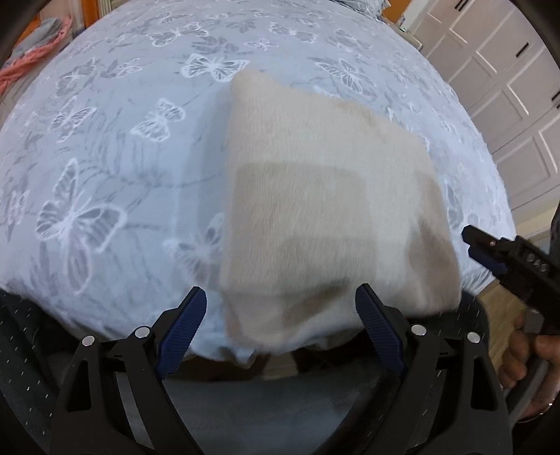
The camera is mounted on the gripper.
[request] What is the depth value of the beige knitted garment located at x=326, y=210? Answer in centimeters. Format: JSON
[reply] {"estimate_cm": 15.0}
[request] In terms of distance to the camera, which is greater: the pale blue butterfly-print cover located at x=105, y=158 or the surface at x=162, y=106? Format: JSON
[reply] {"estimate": "surface at x=162, y=106"}
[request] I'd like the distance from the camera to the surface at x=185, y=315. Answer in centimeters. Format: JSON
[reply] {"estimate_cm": 8.5}
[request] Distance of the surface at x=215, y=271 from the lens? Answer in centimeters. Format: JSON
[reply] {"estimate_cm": 19.1}
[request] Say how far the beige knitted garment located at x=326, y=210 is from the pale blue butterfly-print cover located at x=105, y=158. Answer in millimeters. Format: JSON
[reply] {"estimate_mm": 260}
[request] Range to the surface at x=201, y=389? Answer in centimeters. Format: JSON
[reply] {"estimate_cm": 17.0}
